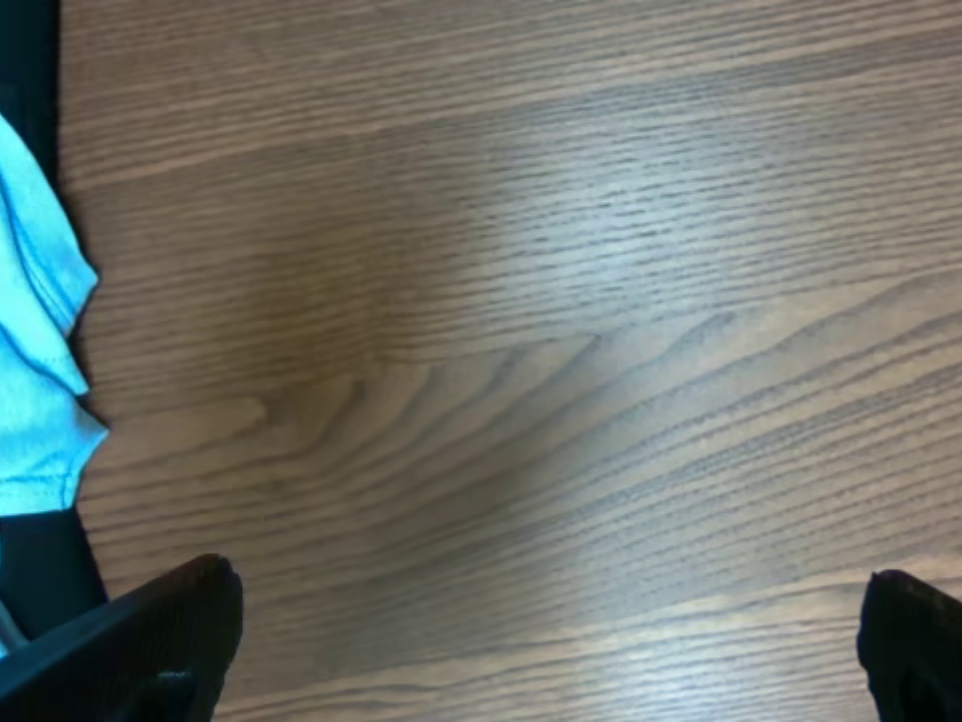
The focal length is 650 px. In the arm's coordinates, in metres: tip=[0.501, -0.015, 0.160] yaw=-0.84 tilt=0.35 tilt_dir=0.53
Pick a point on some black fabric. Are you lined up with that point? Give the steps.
Black fabric: pixel (47, 578)
Spot straight below the gripper: (523, 400)
Offset right in the picture ≈ -0.183 m
Offset up in the picture ≈ -0.067 m
Picture right, in the arm's axes = (cos(yaw), sin(yaw)) = (cos(-0.84), sin(-0.84)) = (0.667, -0.745)
Picture up, in the arm's axes = (-sin(yaw), cos(yaw)) = (0.745, 0.667)
Move = offset right * picture right + offset up * picture up = -0.183 * (0.667, -0.745) + (-0.067) * (0.745, 0.667) = (-0.172, 0.092) m
New position = tip + move = (0.501, -0.015) + (-0.172, 0.092) = (0.329, 0.077) m
Length of the move = sqrt((-0.172)^2 + 0.092^2) = 0.195 m
Lined up (within 0.02 m)? 0.195 >= 0.02, so no
